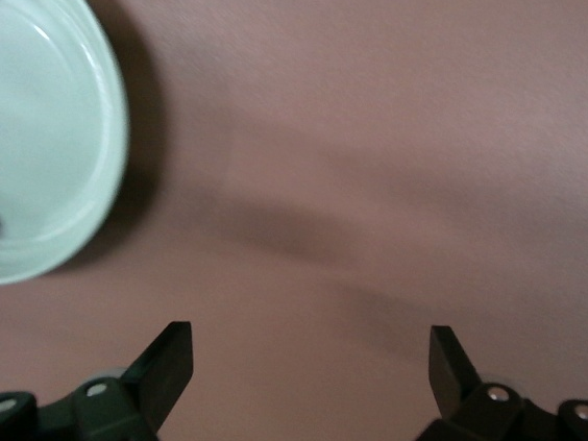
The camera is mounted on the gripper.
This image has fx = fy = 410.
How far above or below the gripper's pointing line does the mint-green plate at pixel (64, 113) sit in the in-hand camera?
up: 10.3 cm

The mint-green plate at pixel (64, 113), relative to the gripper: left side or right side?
left

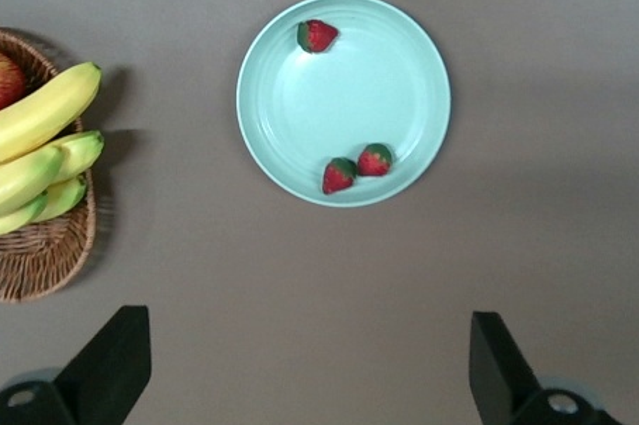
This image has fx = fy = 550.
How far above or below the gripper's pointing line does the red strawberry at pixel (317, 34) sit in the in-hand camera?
up: 12.4 cm

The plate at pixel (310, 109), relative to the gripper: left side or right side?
left

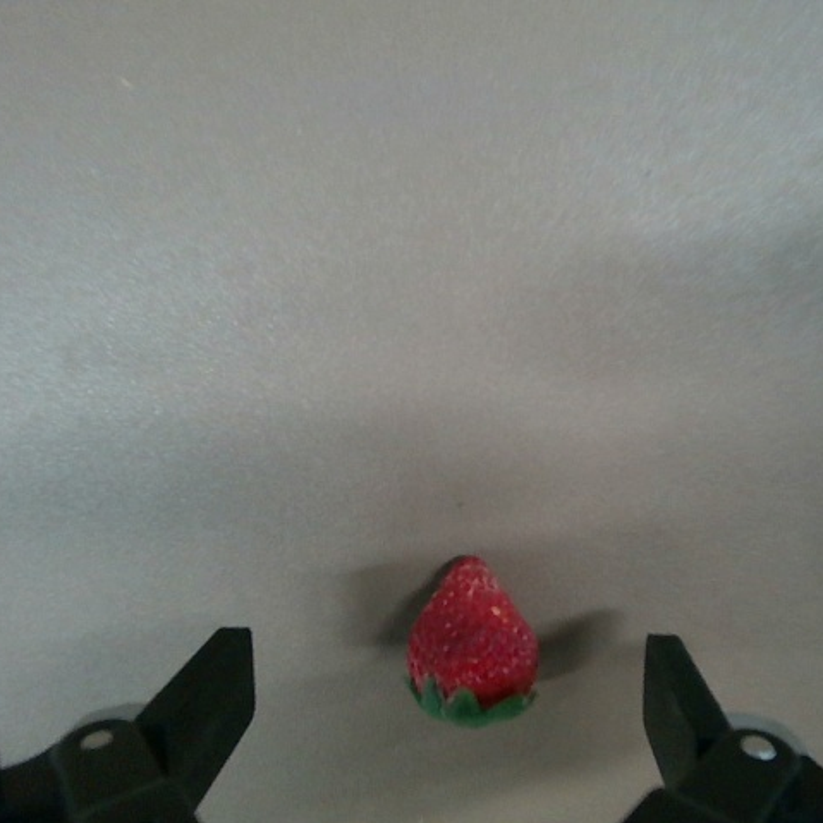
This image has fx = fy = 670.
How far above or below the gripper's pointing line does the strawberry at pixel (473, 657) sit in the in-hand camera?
up: 1.1 cm

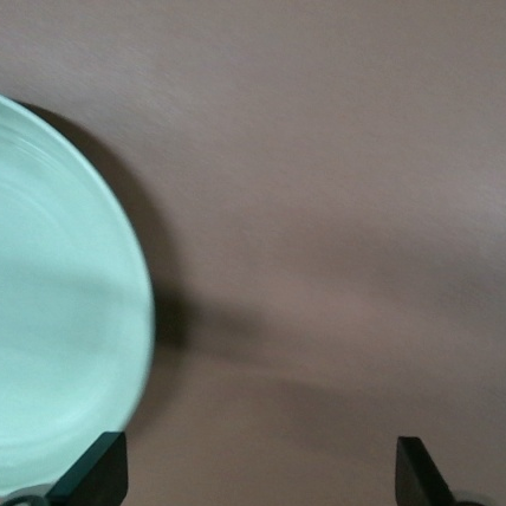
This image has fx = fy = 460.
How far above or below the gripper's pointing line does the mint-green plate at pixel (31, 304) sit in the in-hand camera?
up: 4.9 cm

